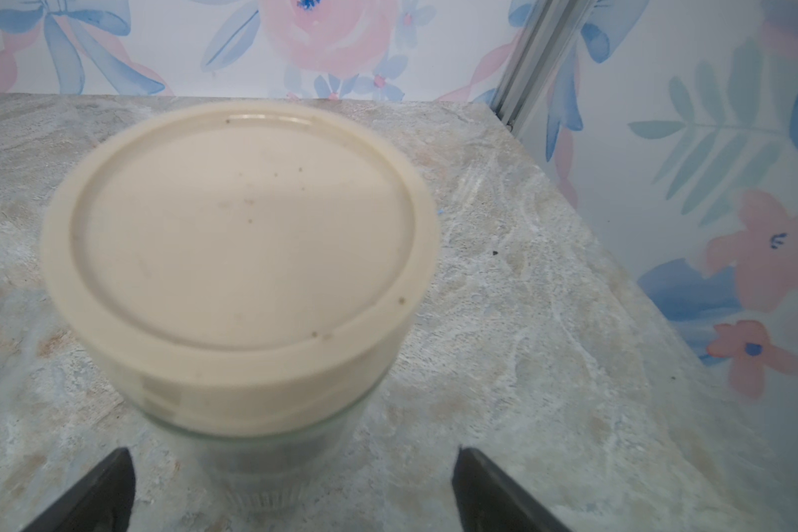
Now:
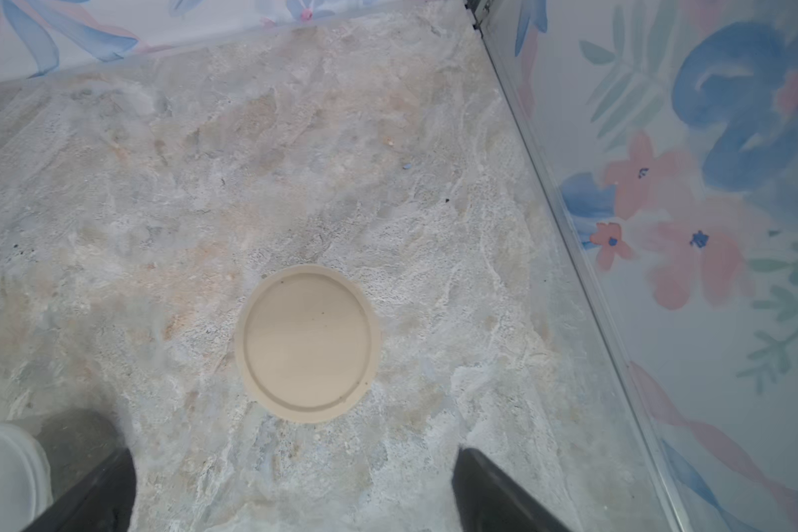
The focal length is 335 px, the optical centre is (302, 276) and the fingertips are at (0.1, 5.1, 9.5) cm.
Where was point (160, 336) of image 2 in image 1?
[34, 349]
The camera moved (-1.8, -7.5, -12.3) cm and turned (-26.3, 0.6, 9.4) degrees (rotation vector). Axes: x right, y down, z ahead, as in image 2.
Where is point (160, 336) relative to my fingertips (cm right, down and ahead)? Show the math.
In image 1: (34, 349)
Lens distortion: small
Without the rotation = (34, 349) rotated by (26.3, -0.6, -9.4) degrees = (37, 236)
Shift in x = 37 - 160 = -123 px
Pixels from centre = 37 - 302 = -265 px
Depth = (focal length × move right - pixels from centre × move ahead) / shift = (335 × (-1.8) - (-265) × (-12.3)) / (-123) = (-603 - 3259.5) / (-123) = -3862.5 / (-123) = 31.4 cm
Right of the camera ≈ -13.3 cm
Down from the camera ≈ 5.2 cm
Offset = (right, down, depth) - fingertips = (-13.3, 5.2, 31.4) - (0.1, 5.1, 9.5) = (-13.4, 0.1, 21.9) cm
Between the fingers? no
